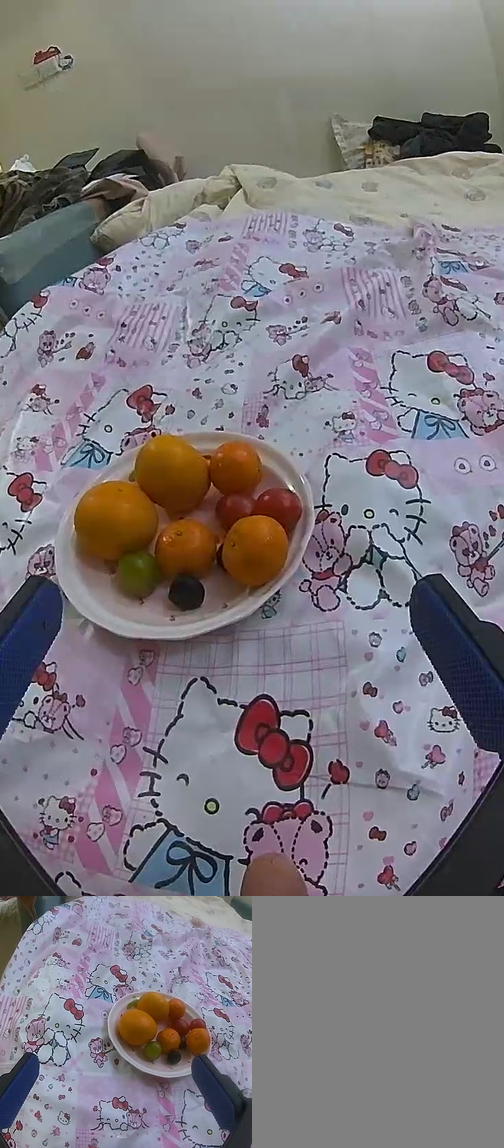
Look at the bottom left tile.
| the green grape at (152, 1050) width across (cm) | 3.0 |
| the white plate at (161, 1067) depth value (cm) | 27.5 |
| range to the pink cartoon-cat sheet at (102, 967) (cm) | 43.4 |
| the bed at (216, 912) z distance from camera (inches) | 39.1 |
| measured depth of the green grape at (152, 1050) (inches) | 11.0 |
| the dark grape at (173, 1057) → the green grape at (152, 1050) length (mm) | 40 |
